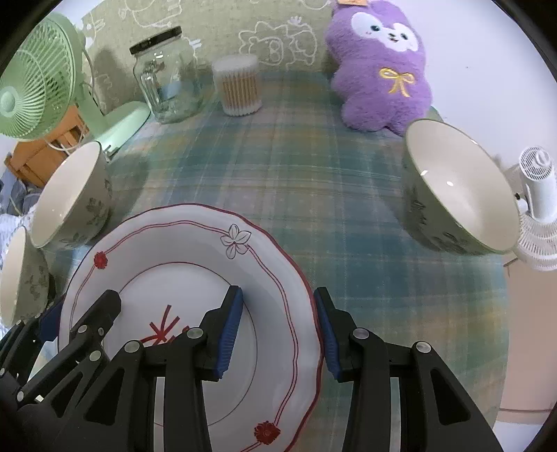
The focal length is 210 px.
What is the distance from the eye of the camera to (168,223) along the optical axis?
0.131 m

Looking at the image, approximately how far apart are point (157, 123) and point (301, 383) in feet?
1.174

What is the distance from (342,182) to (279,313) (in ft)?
0.446

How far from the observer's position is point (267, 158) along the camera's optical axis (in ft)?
0.667

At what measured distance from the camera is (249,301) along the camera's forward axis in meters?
0.118

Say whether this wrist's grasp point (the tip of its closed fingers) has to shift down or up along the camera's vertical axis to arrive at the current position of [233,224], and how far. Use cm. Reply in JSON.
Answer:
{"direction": "up", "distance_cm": 4.5}

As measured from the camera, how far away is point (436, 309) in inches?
5.16

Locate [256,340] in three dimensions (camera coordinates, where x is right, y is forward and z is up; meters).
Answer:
(-0.012, 0.110, -0.057)

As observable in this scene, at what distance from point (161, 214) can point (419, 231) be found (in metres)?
0.208

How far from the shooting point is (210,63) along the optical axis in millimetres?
269

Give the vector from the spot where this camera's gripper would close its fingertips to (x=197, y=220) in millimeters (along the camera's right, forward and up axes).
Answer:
(-51, 0, 47)

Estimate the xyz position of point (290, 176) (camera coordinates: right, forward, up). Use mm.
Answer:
(12, 192, 57)

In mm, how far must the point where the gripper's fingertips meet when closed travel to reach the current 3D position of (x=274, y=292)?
25

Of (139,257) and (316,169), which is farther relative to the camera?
(316,169)

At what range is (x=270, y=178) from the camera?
192 mm

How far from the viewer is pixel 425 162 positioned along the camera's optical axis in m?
0.136

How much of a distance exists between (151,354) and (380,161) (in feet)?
0.787

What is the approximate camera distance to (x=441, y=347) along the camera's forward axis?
0.382 feet

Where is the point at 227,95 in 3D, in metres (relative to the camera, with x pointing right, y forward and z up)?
(-0.061, 0.216, 0.175)

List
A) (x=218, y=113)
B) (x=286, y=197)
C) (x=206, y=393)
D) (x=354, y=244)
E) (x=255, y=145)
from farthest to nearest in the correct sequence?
(x=218, y=113) → (x=255, y=145) → (x=286, y=197) → (x=354, y=244) → (x=206, y=393)

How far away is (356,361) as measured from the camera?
0.064 metres

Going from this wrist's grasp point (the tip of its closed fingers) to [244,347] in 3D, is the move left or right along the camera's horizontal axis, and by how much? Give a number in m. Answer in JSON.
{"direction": "left", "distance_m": 0.019}

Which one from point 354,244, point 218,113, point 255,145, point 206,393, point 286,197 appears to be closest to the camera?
point 206,393

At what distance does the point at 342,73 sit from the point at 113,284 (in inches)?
12.11

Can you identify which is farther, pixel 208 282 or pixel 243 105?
pixel 243 105

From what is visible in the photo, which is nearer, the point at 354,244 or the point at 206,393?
the point at 206,393

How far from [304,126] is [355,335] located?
0.743ft
